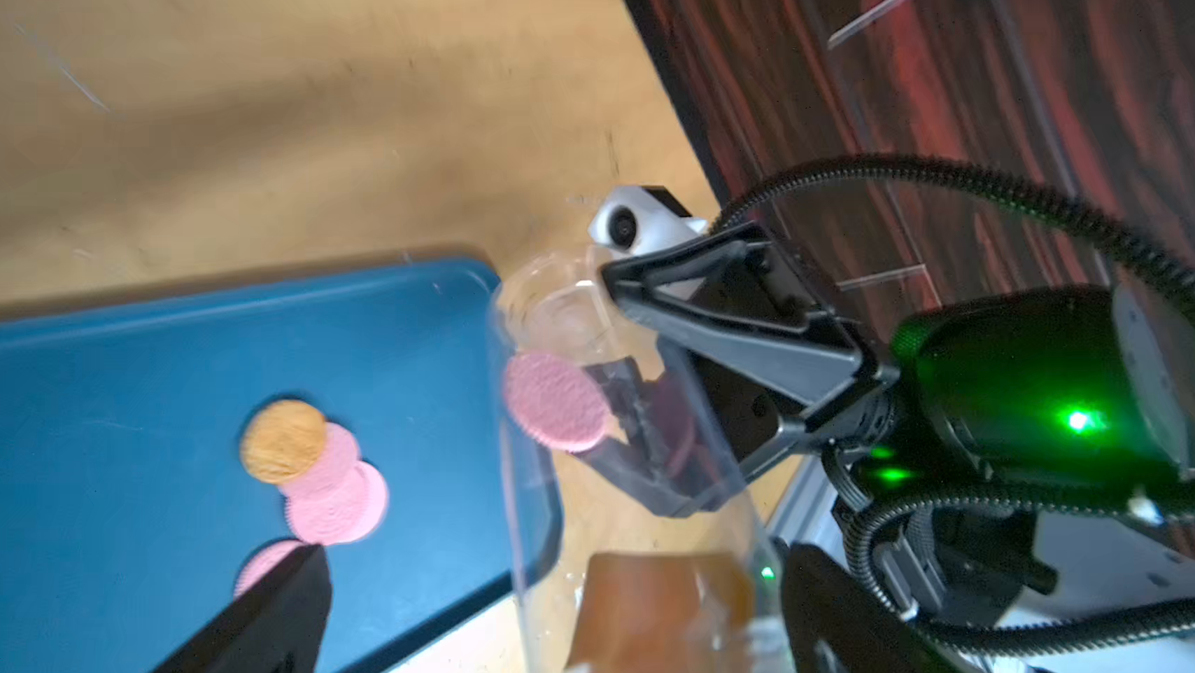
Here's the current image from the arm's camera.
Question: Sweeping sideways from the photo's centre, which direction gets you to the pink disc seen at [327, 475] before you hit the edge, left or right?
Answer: left

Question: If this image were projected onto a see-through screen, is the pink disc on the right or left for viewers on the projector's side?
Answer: left

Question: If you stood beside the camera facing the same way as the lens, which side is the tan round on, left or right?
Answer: left

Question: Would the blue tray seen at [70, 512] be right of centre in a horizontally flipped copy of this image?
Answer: yes

